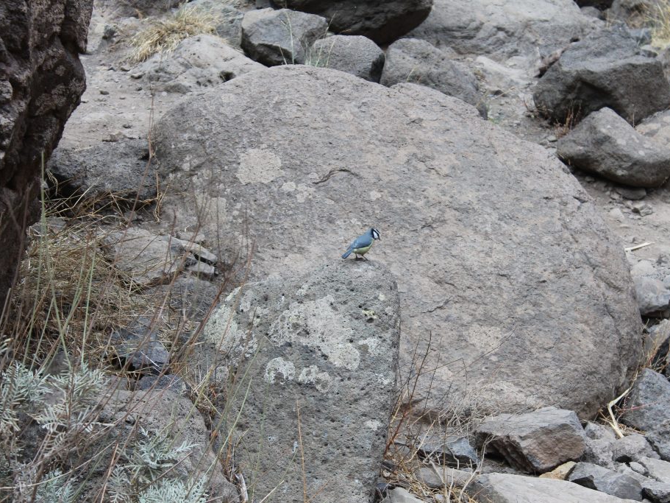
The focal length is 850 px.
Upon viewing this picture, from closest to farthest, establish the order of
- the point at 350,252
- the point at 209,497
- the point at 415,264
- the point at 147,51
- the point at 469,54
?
1. the point at 209,497
2. the point at 350,252
3. the point at 415,264
4. the point at 147,51
5. the point at 469,54

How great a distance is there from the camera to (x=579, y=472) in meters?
3.33

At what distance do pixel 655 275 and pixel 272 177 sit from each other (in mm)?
2569

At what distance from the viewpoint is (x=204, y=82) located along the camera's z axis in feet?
19.7

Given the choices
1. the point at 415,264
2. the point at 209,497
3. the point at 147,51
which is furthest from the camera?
the point at 147,51

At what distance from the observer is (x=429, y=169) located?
445 cm

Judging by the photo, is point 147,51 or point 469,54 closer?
point 147,51

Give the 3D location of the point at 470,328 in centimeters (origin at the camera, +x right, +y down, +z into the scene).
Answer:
(62, 35, 391)

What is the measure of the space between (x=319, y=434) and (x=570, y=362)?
5.67ft

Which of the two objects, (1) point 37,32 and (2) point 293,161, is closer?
(1) point 37,32

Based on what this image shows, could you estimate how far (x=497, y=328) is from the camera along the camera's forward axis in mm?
3934

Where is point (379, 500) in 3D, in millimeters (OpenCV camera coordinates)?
(148, 831, 2836)

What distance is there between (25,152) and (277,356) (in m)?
1.05

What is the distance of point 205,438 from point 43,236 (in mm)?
772

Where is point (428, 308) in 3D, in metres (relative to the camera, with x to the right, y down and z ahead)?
(0.43, 0.26, 3.93)

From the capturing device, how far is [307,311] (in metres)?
2.86

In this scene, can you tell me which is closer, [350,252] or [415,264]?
[350,252]

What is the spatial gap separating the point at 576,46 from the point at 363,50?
1858 mm

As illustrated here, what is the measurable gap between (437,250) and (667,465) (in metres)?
1.40

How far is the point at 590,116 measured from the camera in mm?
6321

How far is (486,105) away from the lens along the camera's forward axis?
270 inches

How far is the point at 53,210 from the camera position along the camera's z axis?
13.6 feet

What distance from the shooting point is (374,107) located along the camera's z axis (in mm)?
4762
